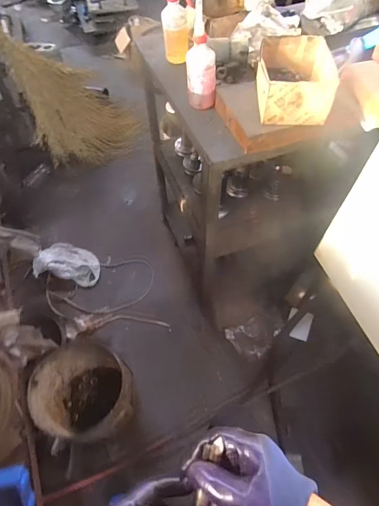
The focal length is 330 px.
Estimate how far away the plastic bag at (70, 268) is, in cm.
164.0
